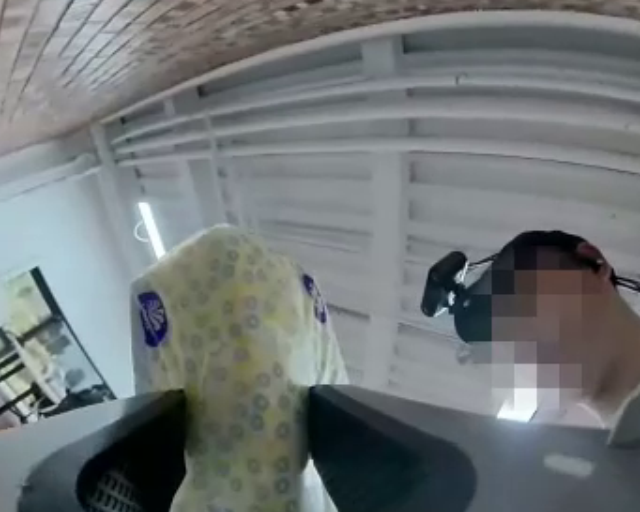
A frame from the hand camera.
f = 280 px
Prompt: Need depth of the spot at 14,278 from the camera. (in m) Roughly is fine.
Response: approximately 2.03 meters

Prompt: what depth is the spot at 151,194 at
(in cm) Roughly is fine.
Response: approximately 303 centimeters

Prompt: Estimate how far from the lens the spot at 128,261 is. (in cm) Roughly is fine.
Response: approximately 297 centimeters

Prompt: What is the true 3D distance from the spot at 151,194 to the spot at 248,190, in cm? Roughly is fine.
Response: approximately 162 centimeters

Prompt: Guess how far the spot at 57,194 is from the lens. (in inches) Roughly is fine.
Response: approximately 90 inches

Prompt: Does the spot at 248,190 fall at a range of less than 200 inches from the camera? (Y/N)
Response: Y

